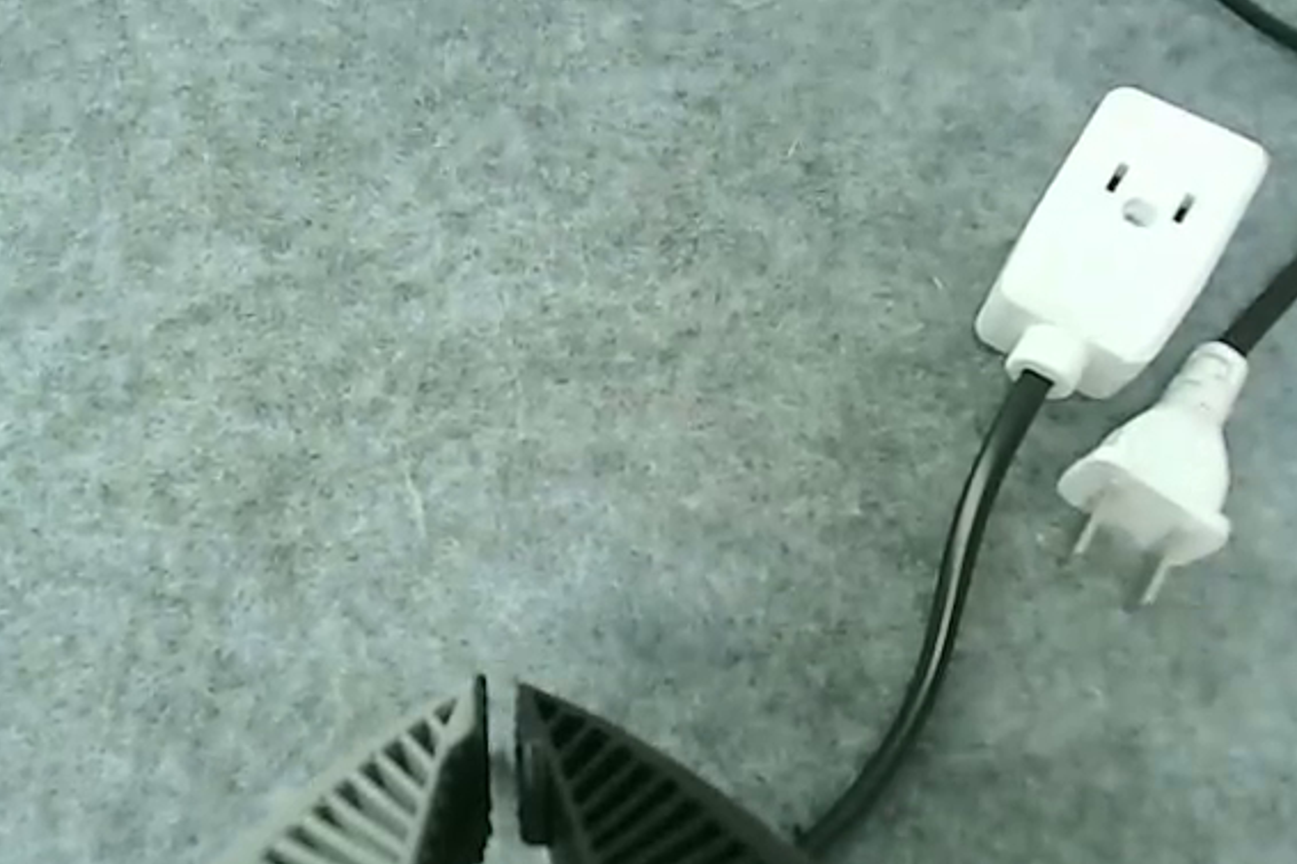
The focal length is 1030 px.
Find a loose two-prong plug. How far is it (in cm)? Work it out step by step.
Location: (1151, 482)
Opposite edges: (1126, 423), (1230, 533)
Span in the image = √((1230 - 1126)² + (533 - 423)²) = 151 px
Physical span ≈ 2.4 cm
Depth = focal length · physical span / span in the image = 1030 · 2.4 / 151 = 16.4 cm
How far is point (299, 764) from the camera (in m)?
0.168
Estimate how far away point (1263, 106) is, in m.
0.205
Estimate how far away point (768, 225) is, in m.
0.199
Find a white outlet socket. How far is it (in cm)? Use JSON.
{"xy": [1123, 239], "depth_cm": 17.3}
